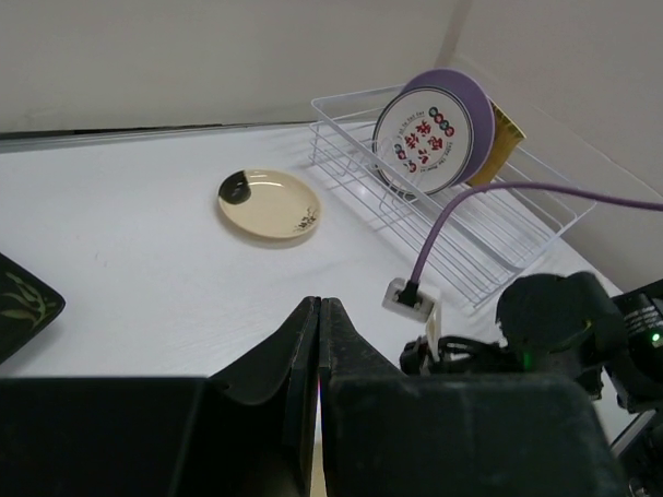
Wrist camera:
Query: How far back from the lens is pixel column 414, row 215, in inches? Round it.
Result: 28 in
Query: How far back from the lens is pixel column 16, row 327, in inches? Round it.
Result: 16 in
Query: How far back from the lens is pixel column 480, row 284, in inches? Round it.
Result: 25 in
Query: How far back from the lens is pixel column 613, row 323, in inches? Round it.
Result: 10 in
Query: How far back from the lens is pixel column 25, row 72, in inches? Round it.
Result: 22 in
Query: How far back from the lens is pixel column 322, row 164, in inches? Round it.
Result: 30 in
